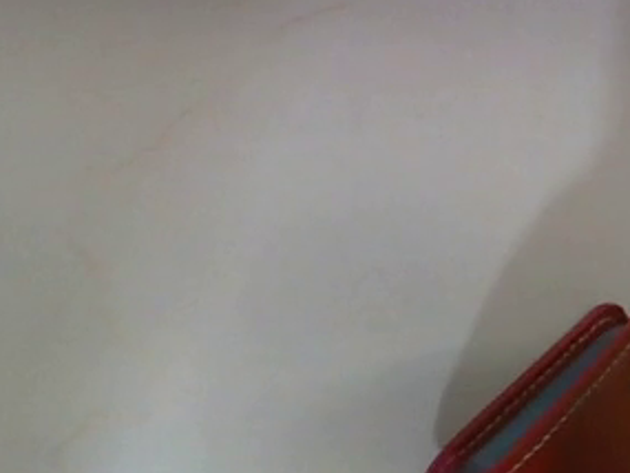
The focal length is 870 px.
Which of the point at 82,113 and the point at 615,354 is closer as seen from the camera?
the point at 82,113

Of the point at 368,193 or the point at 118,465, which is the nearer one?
the point at 118,465

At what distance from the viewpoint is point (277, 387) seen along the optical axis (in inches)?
7.47

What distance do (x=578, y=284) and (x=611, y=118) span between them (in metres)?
0.045

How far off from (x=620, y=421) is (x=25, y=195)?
13.8cm

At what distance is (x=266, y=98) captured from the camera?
19.1 cm

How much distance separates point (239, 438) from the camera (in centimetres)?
18.6

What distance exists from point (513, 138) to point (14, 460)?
0.438 ft

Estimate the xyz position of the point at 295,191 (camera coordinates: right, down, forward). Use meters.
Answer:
(-0.004, -0.010, 0.193)

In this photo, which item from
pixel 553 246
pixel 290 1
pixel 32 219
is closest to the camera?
pixel 32 219

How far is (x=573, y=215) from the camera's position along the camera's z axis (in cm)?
21.9

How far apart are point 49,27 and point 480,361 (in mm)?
121

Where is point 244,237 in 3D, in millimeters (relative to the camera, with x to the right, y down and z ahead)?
(-15, 0, 188)

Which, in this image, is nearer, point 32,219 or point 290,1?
point 32,219

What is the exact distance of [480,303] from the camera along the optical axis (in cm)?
20.9

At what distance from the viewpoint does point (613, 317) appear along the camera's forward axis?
0.218 m

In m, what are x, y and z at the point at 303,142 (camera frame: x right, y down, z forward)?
(-0.002, -0.021, 0.194)

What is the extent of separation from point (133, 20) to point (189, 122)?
2.3 centimetres

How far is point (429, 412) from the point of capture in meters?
0.203

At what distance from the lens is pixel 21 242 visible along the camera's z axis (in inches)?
6.78

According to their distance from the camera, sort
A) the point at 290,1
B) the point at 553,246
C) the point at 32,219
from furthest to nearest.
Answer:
the point at 553,246
the point at 290,1
the point at 32,219

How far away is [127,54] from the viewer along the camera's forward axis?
0.181m
